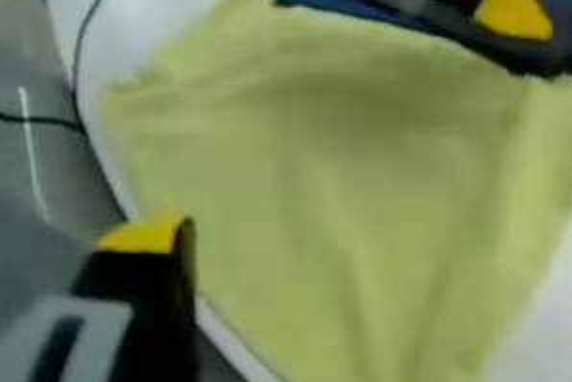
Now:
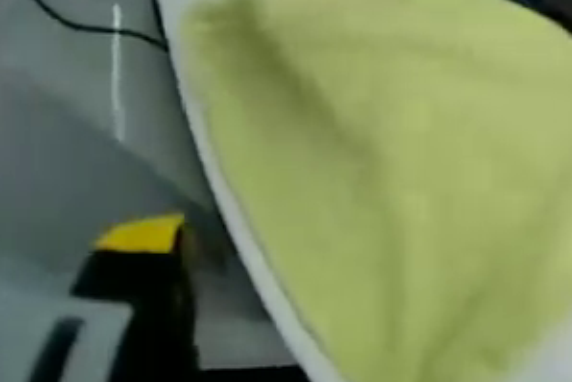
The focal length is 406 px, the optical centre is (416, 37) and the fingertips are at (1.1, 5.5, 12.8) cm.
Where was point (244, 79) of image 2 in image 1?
[167, 141]
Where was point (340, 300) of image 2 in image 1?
[303, 341]
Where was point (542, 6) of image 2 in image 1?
[432, 27]
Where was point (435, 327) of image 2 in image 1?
[403, 347]
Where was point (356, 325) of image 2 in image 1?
[325, 362]
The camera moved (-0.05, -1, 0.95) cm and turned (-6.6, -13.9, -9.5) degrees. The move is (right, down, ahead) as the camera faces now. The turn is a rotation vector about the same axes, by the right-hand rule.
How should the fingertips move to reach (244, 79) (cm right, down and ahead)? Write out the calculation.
Same point in image 1: (167, 141)
Lens distortion: too large to triangulate
Depth by eye ≈ 27.4 cm
Right of the camera ≈ -12.4 cm
Down from the camera ≈ 3.0 cm
From the fingertips = (right, down, depth) − fingertips = (-12.4, 3.0, 27.4) − (1.1, 5.5, 12.8) = (-13.5, -2.5, 14.6) cm
If I closed now, would that point be between the fingertips? no
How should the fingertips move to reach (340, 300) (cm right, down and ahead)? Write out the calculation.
Same point in image 1: (303, 341)
Lens distortion: too large to triangulate
Depth by eye ≈ 15.8 cm
Right of the camera ≈ -3.5 cm
Down from the camera ≈ 12.2 cm
From the fingertips = (right, down, depth) − fingertips = (-3.5, 12.2, 15.8) − (1.1, 5.5, 12.8) = (-4.6, 6.7, 3.0) cm
If I closed now, would that point be between the fingertips? no
